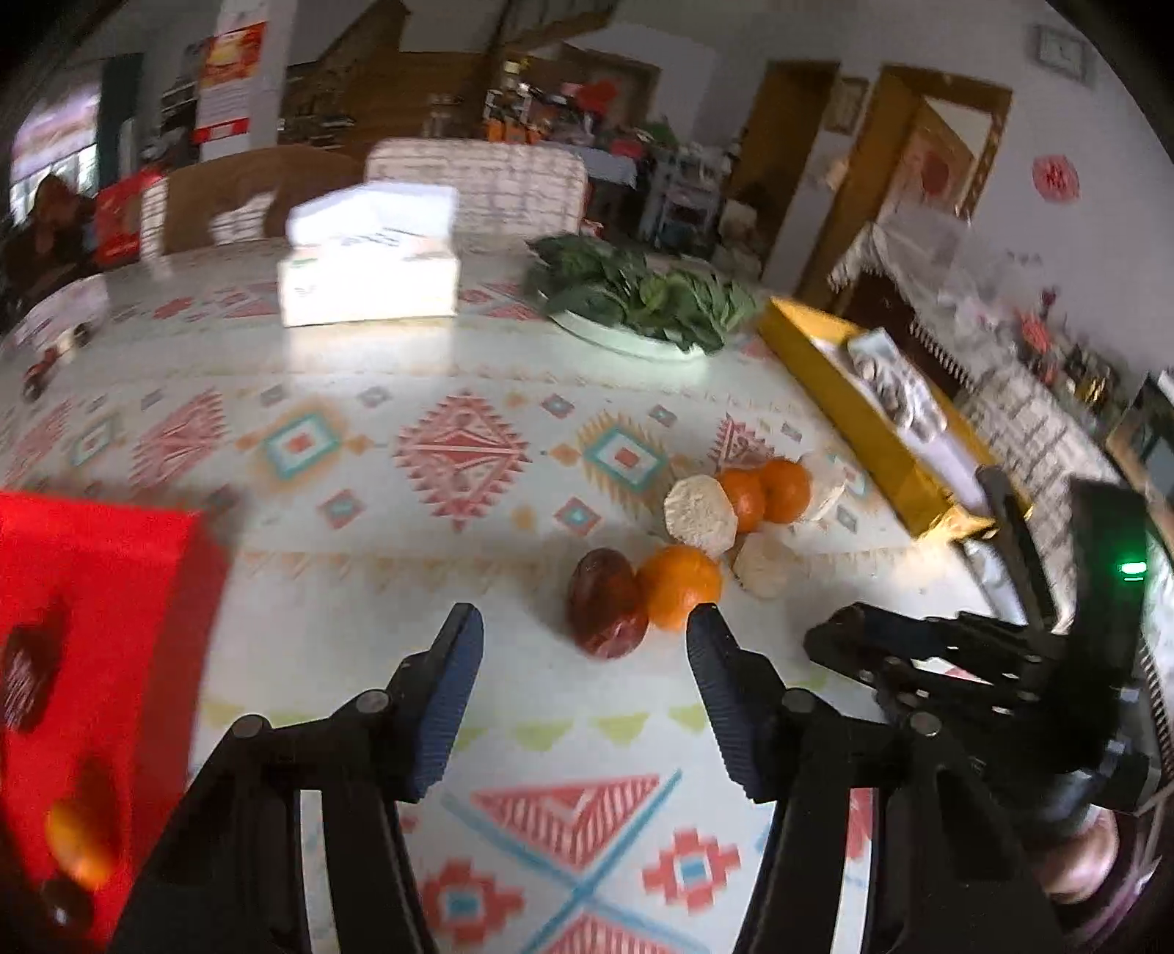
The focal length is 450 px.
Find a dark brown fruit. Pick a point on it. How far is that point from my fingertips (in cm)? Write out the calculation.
Where the fingertips would meet: pixel (584, 612), depth ≈ 13.1 cm
Dark brown fruit: pixel (605, 604), depth ≈ 15.7 cm
Ahead = object depth − fingertip depth = 15.7 − 13.1 = 2.6 cm
Right of the fingertips ≈ 0.7 cm
Down from the fingertips ≈ 0.4 cm
Straight-line distance = √(ahead² + right² + down²) = √(2.6² + 0.7² + 0.4²) = 2.7 cm
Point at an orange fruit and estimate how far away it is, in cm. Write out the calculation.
Pixel: (743, 485)
Edges: (735, 469), (757, 525)
Span in pixels = √((757 − 735)² + (525 − 469)²) = 60 px
Actual span ≈ 3.0 cm
Distance from the camera = focal length × actual span / span in pixels = 450 × 3.0 / 60 = 22.5 cm
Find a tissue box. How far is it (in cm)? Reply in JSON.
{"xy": [340, 282], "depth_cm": 26.7}
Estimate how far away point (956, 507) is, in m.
0.236
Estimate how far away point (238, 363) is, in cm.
24.0
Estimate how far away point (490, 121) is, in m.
1.737
